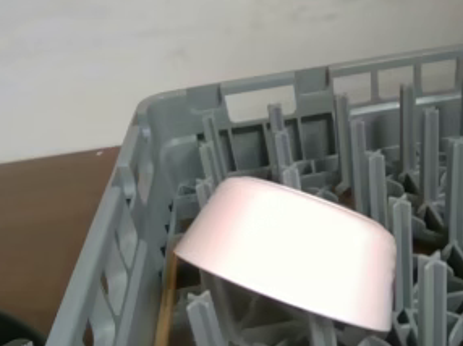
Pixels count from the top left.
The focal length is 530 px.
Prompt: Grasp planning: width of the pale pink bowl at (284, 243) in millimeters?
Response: 50

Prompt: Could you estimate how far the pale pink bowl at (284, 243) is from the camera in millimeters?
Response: 235

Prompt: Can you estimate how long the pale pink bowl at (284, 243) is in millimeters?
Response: 100

